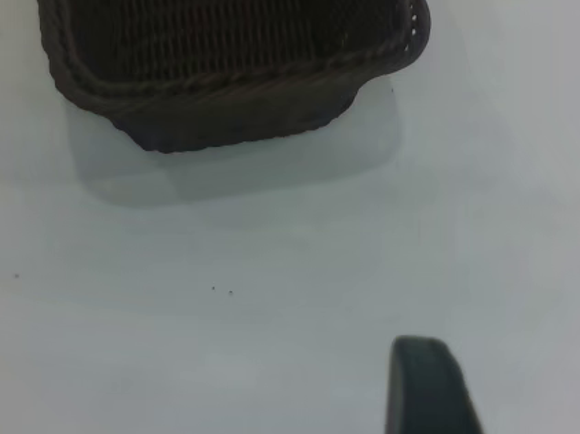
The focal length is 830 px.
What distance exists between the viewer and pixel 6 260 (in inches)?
17.72

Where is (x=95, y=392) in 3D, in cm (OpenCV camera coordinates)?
(-9.9, 8.9, 42.3)

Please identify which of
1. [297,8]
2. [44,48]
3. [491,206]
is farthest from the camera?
[297,8]

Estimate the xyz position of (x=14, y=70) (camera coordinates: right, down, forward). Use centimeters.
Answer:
(-17.1, -9.1, 50.9)

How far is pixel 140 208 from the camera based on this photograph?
0.475 m

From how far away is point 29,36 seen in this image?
522 mm

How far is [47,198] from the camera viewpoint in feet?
1.544

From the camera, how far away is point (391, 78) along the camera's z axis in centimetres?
54.1

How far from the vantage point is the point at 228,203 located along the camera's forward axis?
1.585 ft

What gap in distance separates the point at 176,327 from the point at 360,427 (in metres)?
0.108

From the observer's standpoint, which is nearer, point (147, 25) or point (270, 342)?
point (270, 342)

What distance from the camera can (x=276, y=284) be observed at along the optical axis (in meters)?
0.463

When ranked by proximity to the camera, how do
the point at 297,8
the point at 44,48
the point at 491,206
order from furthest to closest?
the point at 297,8, the point at 491,206, the point at 44,48

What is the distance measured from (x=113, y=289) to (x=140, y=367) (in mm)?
46

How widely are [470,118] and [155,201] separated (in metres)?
0.205

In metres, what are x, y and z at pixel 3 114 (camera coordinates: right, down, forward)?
(-0.172, -0.062, 0.493)

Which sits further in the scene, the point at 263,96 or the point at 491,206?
the point at 491,206

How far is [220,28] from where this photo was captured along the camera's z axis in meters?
0.538

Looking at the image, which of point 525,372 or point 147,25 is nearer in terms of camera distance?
point 525,372

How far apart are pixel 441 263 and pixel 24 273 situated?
0.232 m

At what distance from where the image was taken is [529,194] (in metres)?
0.511

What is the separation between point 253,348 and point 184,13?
23.0cm

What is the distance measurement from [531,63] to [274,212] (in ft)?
0.680
